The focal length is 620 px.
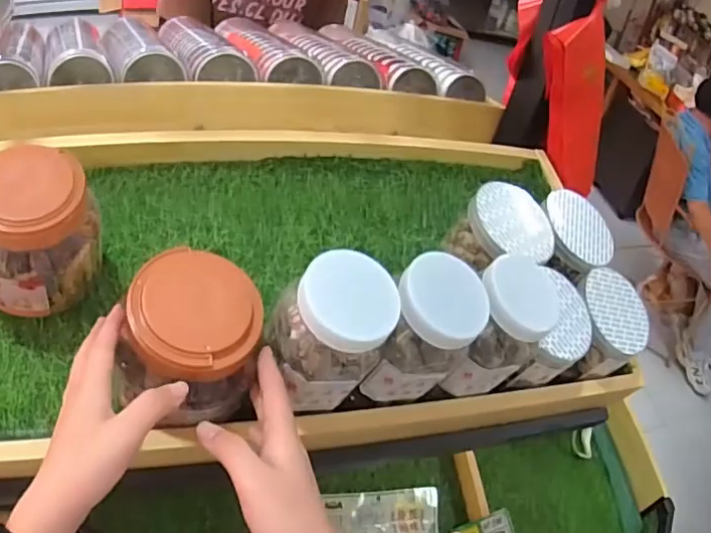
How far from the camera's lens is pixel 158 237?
570 millimetres

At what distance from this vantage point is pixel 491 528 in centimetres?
89.1

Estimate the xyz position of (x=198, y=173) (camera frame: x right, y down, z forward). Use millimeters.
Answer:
(-160, -99, 629)

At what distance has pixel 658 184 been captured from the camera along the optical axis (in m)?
2.522

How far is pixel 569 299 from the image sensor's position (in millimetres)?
588

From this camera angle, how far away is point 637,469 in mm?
1243

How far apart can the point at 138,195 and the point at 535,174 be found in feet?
1.684

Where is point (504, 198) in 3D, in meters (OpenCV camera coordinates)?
(0.159, -0.072, 0.631)

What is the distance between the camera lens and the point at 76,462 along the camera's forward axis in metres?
0.309

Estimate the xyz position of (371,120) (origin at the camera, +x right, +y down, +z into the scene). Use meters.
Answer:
(0.030, -0.188, 0.799)

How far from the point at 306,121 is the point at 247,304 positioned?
0.392 metres

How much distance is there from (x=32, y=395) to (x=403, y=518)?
24.66 inches

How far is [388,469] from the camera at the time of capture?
37.32 inches

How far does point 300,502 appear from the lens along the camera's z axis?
1.113 feet

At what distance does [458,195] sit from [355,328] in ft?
1.281

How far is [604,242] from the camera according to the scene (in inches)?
26.41

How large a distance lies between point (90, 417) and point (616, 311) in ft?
1.734
